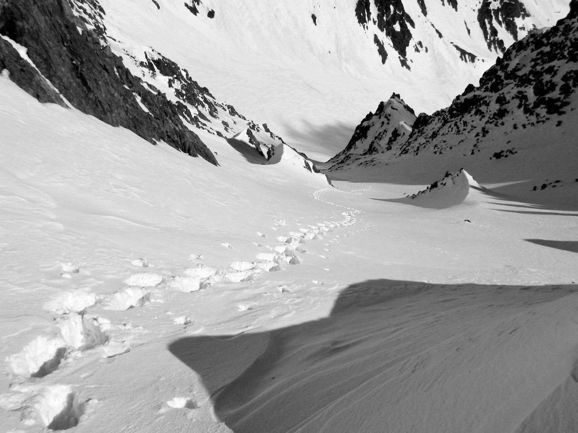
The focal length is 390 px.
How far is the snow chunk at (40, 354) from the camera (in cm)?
244.1
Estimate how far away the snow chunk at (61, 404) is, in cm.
208.4
